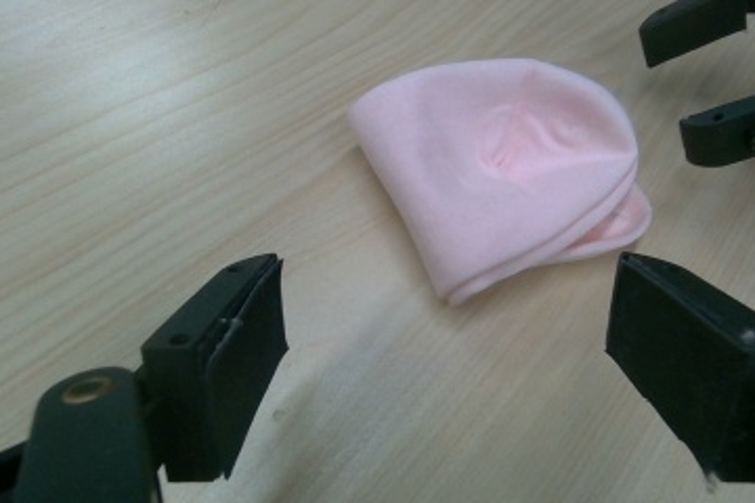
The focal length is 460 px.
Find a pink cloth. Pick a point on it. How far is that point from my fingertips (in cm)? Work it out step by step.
Where the fingertips would meet: at (439, 282), depth ~ 11.4 cm
Pink cloth: at (498, 139), depth ~ 17.4 cm
Ahead = object depth - fingertip depth = 17.4 - 11.4 = 6.0 cm
Right of the fingertips ~ 2.8 cm
Down from the fingertips ~ -5.1 cm
Distance = sqrt(ahead**2 + right**2 + down**2) = sqrt(6.0**2 + 2.8**2 + (-5.1)**2) = 8.4 cm
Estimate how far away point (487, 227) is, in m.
0.145
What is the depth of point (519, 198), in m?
0.154
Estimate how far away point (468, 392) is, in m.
0.142
